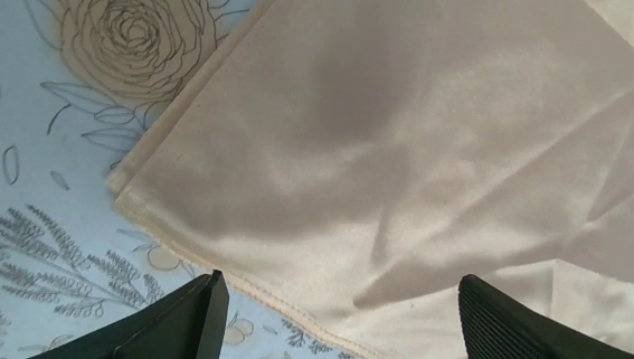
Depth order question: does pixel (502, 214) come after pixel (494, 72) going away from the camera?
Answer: Yes.
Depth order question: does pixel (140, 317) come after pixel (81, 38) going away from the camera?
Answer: No.
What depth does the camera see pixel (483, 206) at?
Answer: 8 inches.
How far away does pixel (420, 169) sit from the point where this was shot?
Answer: 7 inches.
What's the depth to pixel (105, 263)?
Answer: 7 inches.
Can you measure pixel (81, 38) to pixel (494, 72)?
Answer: 5 inches.
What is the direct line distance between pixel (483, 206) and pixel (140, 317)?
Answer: 5 inches.
